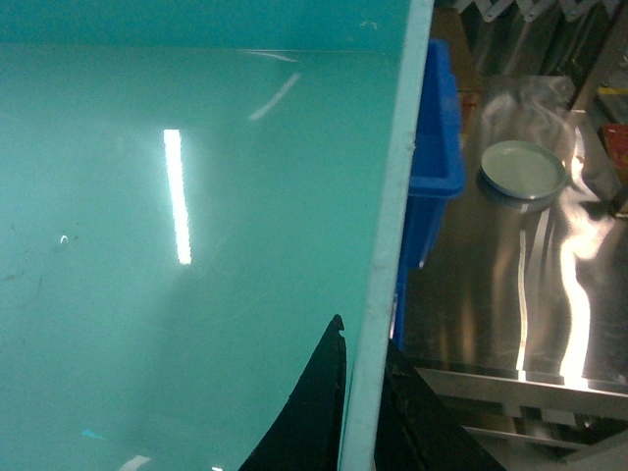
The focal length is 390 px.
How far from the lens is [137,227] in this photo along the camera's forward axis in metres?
0.179

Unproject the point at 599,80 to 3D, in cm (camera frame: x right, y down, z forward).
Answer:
(70.5, -40.9, 99.0)

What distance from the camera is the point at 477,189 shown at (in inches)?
34.49

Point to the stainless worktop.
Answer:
(490,295)

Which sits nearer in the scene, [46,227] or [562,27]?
[46,227]

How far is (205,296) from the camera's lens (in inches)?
6.54

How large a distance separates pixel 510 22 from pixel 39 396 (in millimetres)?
1313

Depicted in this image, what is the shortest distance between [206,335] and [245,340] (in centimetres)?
1.7

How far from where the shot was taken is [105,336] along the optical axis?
0.557ft

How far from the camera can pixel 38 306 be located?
17.7 cm

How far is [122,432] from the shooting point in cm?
15.7

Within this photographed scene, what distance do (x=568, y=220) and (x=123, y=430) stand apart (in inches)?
34.69

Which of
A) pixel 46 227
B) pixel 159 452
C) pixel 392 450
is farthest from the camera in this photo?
pixel 46 227

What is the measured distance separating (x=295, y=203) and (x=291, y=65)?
6.5 centimetres

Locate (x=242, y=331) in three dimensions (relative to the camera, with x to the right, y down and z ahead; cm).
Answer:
(-3.1, 3.6, 16.0)

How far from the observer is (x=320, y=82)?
17.4 centimetres

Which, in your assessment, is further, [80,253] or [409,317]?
[409,317]

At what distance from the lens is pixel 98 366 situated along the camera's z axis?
0.167m
